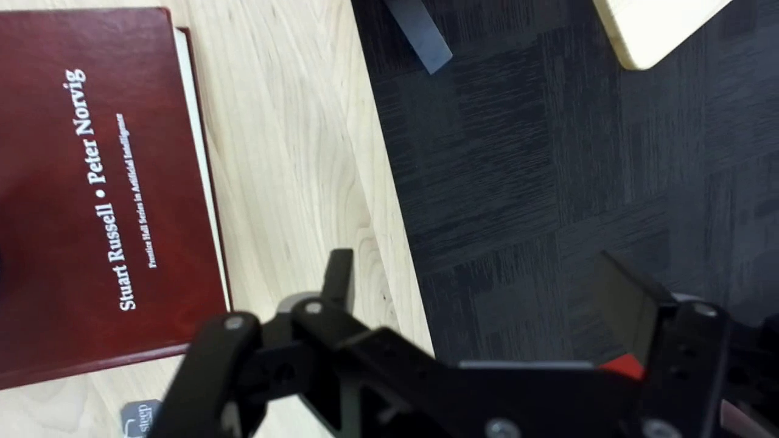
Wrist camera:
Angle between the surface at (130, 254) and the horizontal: 2°
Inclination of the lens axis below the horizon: 67°
